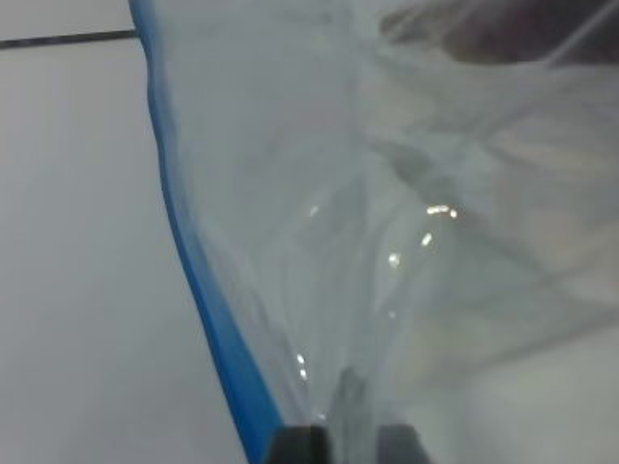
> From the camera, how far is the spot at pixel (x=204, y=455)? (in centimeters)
73.4 centimeters
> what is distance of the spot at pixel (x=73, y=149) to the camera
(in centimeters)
64.9 centimeters
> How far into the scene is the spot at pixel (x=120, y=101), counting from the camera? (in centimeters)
64.3 centimeters
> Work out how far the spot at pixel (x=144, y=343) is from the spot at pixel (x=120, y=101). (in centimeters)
17.4 centimeters
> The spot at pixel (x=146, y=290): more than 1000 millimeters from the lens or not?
nope
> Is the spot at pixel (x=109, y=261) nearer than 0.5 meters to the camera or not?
nope
